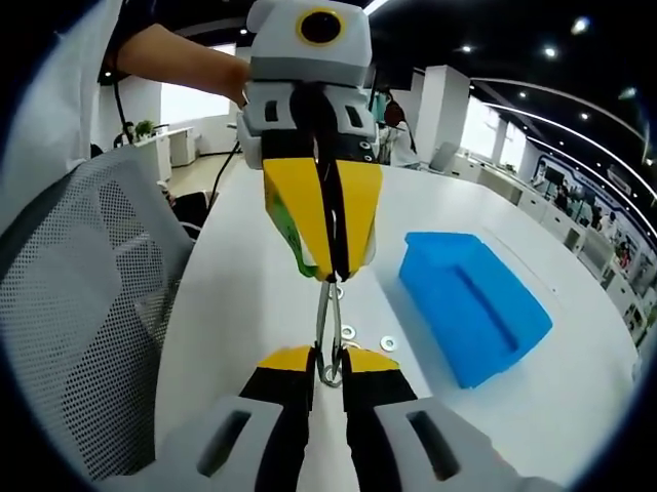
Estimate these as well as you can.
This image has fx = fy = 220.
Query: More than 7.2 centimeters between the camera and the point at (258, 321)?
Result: yes
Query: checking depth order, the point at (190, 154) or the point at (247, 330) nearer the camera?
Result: the point at (247, 330)
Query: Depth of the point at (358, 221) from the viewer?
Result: 7.8 centimeters
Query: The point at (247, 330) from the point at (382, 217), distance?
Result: 28.8 centimeters
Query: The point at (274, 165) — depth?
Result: 7.9 centimeters
